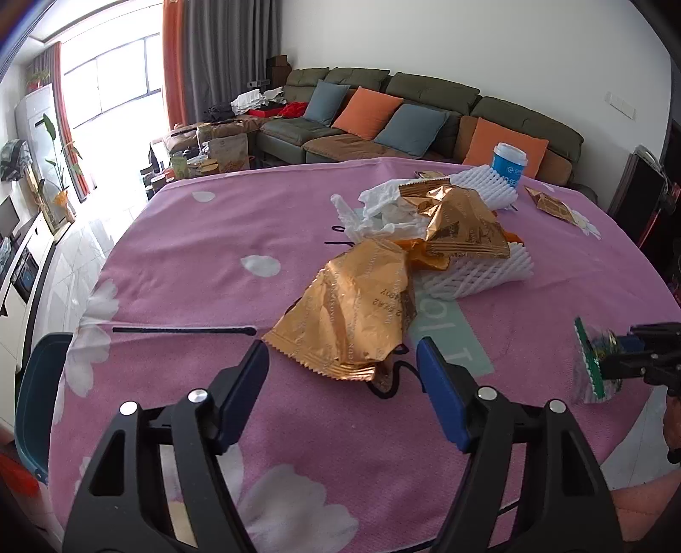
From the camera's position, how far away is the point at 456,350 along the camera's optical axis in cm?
15.7

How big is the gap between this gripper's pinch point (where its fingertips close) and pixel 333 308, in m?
0.022

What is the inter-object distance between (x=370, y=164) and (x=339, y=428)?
1.124 feet

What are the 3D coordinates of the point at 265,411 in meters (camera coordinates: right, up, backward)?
(-0.042, -0.074, -0.123)

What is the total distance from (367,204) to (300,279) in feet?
0.360

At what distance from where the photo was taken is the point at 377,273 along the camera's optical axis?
0.508 feet

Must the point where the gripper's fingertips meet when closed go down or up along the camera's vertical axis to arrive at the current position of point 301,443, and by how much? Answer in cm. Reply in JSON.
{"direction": "down", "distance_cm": 5.2}

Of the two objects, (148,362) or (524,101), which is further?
(524,101)

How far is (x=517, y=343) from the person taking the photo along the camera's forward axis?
15.9cm

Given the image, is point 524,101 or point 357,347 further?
point 524,101

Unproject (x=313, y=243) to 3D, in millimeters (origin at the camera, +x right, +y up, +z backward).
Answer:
(-27, 27, -227)

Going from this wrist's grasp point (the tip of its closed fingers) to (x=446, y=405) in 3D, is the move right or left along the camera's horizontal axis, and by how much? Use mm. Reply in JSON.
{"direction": "right", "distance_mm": 35}

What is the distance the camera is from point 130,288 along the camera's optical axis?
0.173m

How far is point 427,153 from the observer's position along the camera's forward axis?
139.4 cm

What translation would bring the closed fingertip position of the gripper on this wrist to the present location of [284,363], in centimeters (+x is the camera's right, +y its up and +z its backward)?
(-3.4, -1.8, -1.5)

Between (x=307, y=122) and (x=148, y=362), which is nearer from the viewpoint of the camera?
(x=148, y=362)

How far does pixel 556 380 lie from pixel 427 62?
2125mm

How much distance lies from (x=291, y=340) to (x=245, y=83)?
3838mm

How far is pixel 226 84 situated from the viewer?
8.230 ft

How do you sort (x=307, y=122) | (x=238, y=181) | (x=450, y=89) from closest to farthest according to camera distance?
(x=238, y=181) → (x=450, y=89) → (x=307, y=122)

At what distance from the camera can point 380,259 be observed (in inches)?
6.47

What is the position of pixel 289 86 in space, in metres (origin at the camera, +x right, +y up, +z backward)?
(-0.598, 2.080, -2.313)

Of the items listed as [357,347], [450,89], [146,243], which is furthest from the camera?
[450,89]

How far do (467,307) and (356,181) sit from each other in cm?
21.5

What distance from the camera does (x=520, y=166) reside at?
31.3cm

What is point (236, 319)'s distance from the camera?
0.164 metres

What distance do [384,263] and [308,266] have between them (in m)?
0.069
